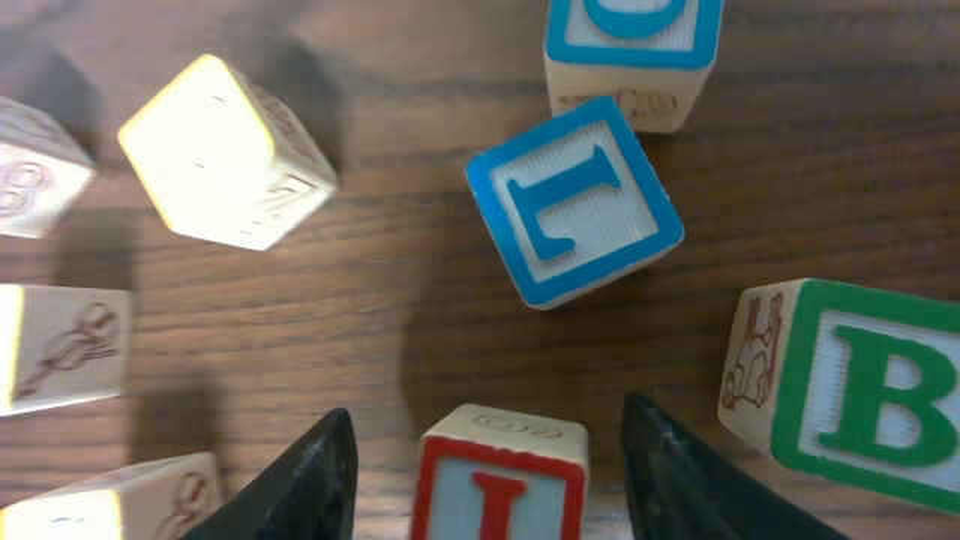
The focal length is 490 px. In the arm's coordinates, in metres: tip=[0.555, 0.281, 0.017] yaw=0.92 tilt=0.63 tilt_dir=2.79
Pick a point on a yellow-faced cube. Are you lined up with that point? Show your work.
Yellow-faced cube: at (65, 324)
Going straight down, the gripper lands at: (474, 446)
Error right in the image ≈ -0.105 m
Error up in the image ≈ 0.024 m
Image right, in the arm's axes = (cos(yaw), sin(yaw)) = (cos(0.92), sin(0.92)) = (0.606, 0.796)
Image up, in the arm's axes = (-sin(yaw), cos(yaw)) = (-0.796, 0.606)
Move = error right · image right + error up · image up = -0.105 · (0.606, 0.796) + 0.024 · (-0.796, 0.606) = (-0.083, -0.069) m
New position = tip + move = (0.555, 0.281) + (-0.083, -0.069) = (0.472, 0.212) m
Length of the move = √((-0.083)² + (-0.069)²) = 0.108 m
Lined up (within 0.02 m)? 0.108 ≥ 0.02, so no
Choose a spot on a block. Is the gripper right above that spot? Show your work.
Block: at (578, 212)
Going straight down, the gripper lands at: (474, 446)
Error right in the image ≈ 0.021 m
Error up in the image ≈ 0.042 m
Image right, in the arm's axes = (cos(yaw), sin(yaw)) = (cos(0.92), sin(0.92)) = (0.606, 0.796)
Image up, in the arm's axes = (-sin(yaw), cos(yaw)) = (-0.796, 0.606)
Move = error right · image right + error up · image up = 0.021 · (0.606, 0.796) + 0.042 · (-0.796, 0.606) = (-0.021, 0.042) m
New position = tip + move = (0.555, 0.281) + (-0.021, 0.042) = (0.534, 0.323) m
Length of the move = √((-0.021)² + 0.042²) = 0.047 m
Lined up (within 0.02 m)? 0.047 ≥ 0.02, so no
